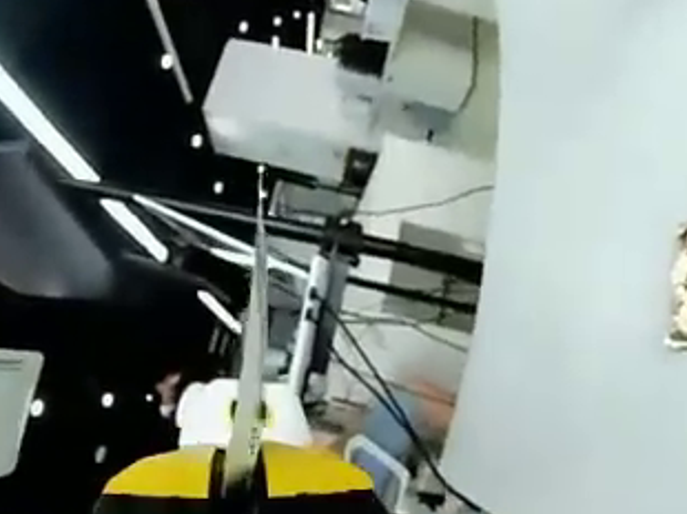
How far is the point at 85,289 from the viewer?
88.3 centimetres

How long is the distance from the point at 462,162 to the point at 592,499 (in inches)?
78.70

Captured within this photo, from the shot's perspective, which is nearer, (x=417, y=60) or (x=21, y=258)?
(x=21, y=258)

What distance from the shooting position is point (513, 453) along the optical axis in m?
0.32

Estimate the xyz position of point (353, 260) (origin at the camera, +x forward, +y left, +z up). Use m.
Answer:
(0.723, -0.016, -0.005)

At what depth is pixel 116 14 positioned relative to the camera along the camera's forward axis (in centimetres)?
282.5

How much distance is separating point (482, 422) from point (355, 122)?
4.57m

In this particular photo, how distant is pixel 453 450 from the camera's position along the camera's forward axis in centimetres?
44.0

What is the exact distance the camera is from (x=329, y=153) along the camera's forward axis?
5008 millimetres

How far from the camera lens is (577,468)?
23.7 cm

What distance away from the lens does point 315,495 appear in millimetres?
84

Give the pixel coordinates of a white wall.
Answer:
(677, 52)

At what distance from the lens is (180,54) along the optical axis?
3947 mm

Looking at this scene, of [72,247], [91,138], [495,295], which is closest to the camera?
[495,295]

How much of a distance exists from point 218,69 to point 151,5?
165.8cm

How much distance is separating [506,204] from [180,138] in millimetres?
4615

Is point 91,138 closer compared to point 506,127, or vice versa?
point 506,127

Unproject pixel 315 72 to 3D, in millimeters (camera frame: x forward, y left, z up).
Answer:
(4813, 240, 2000)
